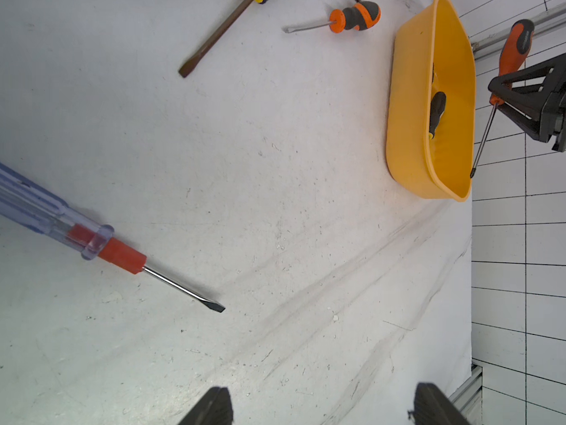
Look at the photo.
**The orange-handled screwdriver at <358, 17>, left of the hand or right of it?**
Right.

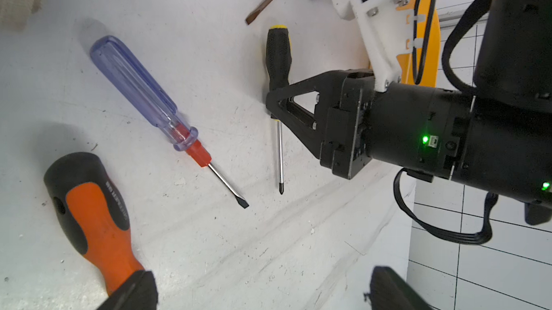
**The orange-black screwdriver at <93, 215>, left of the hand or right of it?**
Left.

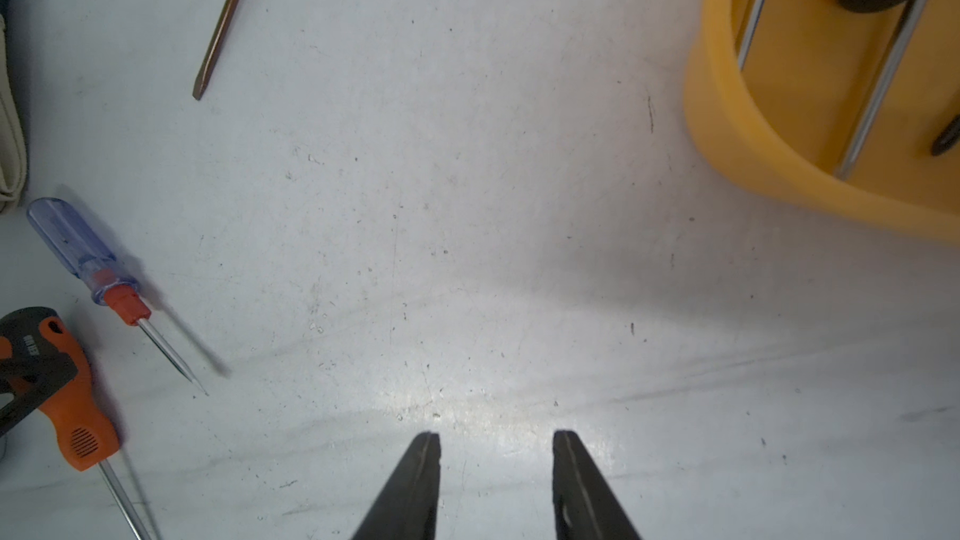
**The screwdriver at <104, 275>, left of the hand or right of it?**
Left.

